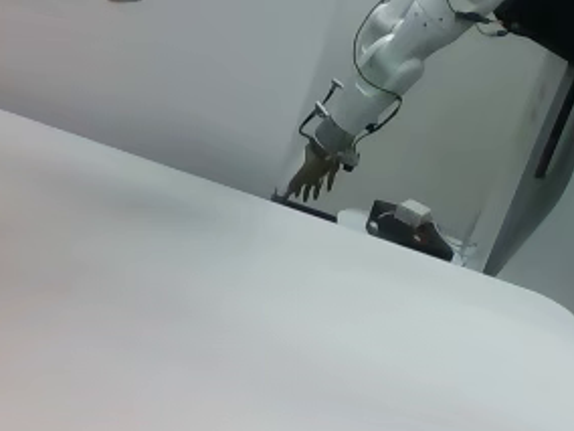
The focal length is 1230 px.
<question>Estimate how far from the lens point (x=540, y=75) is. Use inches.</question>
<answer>86.1</answer>
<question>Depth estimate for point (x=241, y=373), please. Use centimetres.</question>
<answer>55.0</answer>
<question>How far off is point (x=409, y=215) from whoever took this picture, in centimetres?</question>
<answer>225.3</answer>
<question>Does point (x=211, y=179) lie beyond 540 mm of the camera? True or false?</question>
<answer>True.</answer>
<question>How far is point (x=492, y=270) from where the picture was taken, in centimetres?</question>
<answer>218.8</answer>
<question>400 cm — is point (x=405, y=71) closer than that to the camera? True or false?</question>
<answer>True.</answer>
